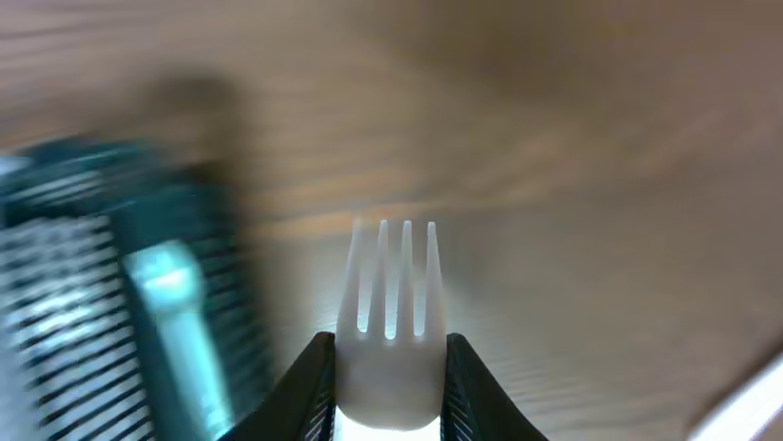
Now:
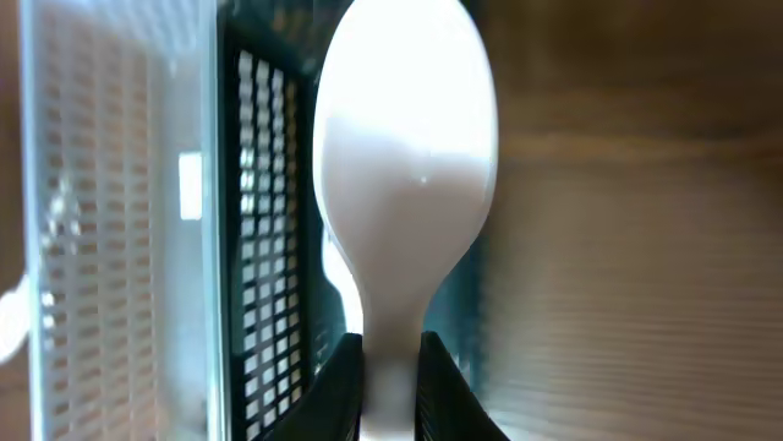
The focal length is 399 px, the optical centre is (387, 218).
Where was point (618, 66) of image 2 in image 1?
[351, 152]
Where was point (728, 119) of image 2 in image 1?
[437, 180]
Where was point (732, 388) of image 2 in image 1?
hidden
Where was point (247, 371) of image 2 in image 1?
out of view
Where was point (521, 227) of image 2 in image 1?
[309, 293]
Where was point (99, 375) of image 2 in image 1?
out of view
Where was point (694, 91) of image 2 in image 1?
[408, 162]
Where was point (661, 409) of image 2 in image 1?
hidden
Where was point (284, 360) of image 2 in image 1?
out of view
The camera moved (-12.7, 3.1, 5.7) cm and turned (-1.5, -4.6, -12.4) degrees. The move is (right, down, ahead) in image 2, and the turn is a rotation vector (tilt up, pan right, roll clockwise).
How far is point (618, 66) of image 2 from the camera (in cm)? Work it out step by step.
Match in image 1: (351, 152)
Lens distortion: small
Corrected for the turn = (351, 152) rotated by (1.5, 4.6, 12.4) degrees = (399, 139)
Shift in x = 399 - 618 = -219 px
Pixels from centre = 399 - 387 = 12 px
Depth = (focal length × move right - pixels from centre × move ahead) / shift = (399 × (-12.7) - 12 × 5.7) / (-219) = (-5067.3 - 68.4) / (-219) = -5135.7 / (-219) = 23.5 cm
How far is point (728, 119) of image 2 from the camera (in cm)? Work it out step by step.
Match in image 1: (437, 180)
Lens distortion: small
Corrected for the turn = (437, 180) rotated by (1.5, 4.6, 12.4) degrees = (478, 184)
Shift in x = 478 - 728 = -250 px
Pixels from centre = 478 - 387 = 91 px
Depth = (focal length × move right - pixels from centre × move ahead) / shift = (399 × (-12.7) - 91 × 5.7) / (-250) = (-5067.3 - 518.7) / (-250) = -5586 / (-250) = 22.3 cm
